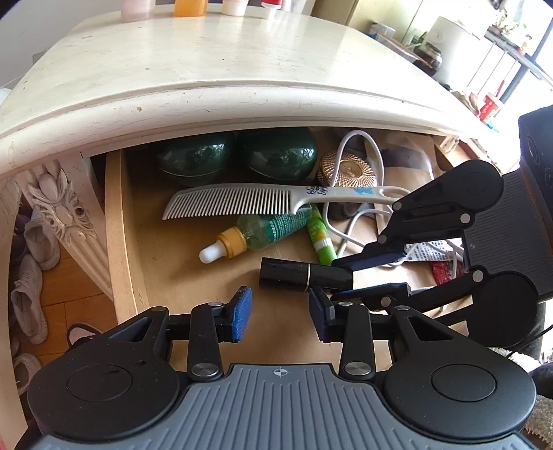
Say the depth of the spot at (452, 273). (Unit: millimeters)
237 millimeters
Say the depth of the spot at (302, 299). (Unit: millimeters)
198 millimeters
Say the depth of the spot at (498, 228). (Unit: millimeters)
112 millimeters
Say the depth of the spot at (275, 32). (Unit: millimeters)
217 millimeters
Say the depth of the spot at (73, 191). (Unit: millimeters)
141 millimeters
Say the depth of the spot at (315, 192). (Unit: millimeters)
203 millimeters
